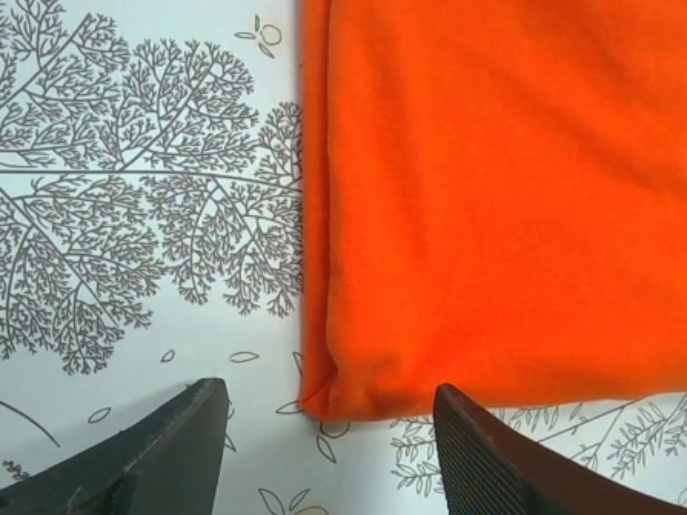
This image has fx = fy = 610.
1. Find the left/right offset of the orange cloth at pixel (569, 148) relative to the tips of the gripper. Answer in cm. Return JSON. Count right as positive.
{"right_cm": 7.4}
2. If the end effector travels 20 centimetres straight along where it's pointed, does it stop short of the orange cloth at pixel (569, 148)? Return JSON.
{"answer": false}
